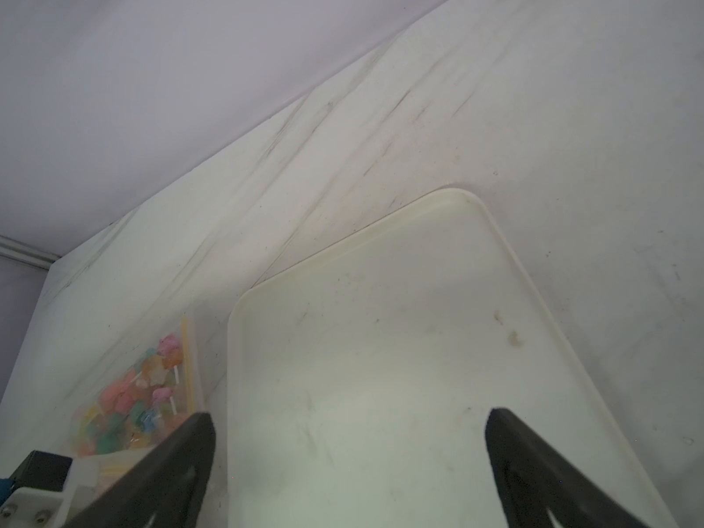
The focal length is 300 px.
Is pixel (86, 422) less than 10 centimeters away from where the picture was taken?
nope
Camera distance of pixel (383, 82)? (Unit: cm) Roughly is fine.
36 centimeters
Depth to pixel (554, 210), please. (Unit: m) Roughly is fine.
0.22 meters
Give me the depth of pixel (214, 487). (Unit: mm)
265 millimeters
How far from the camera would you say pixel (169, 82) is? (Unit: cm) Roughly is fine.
41 centimeters
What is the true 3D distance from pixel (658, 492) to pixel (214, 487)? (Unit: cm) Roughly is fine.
31 centimeters
